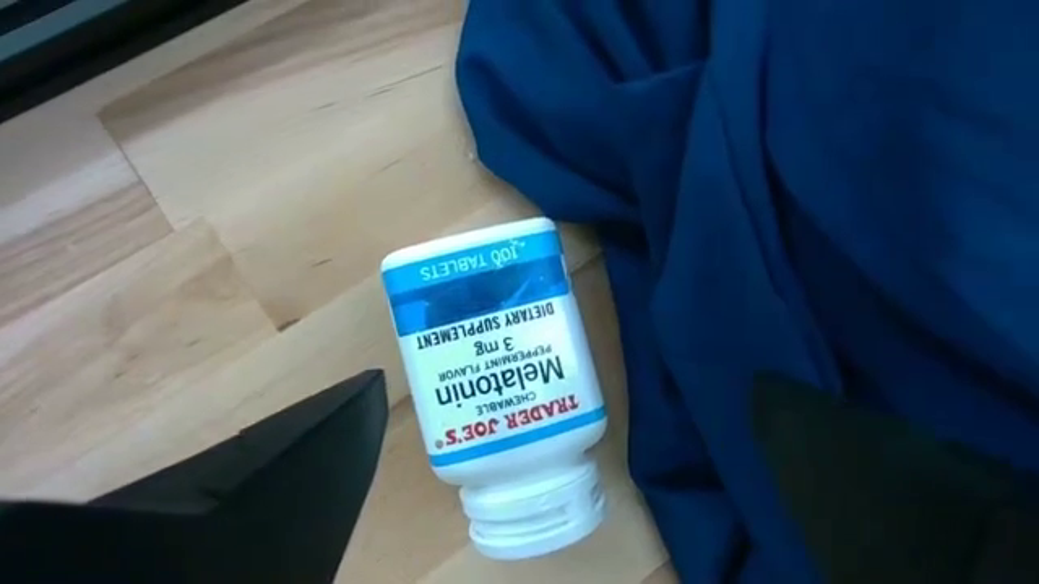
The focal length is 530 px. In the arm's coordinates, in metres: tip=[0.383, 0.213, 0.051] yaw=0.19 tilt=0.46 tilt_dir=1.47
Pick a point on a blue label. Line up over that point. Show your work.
Blue label: pixel (495, 390)
Spot straight below the gripper: (551, 381)
Error right in the picture ~ -0.015 m
Error up in the picture ~ -0.002 m
Picture right, in the arm's axes = (cos(yaw), sin(yaw)) = (cos(0.19), sin(0.19)) = (0.982, 0.189)
Picture up, in the arm's axes = (-sin(yaw), cos(yaw)) = (-0.189, 0.982)
Move = error right * picture right + error up * picture up = -0.015 * (0.982, 0.189) + (-0.002) * (-0.189, 0.982) = (-0.014, -0.005) m
Goal = tip + move = (0.383, 0.213) + (-0.014, -0.005) = (0.369, 0.208) m
Length of the move = sqrt((-0.014)**2 + (-0.005)**2) = 0.015 m
Lined up before the move (within 0.02 m)? 0.015 < 0.02, so yes
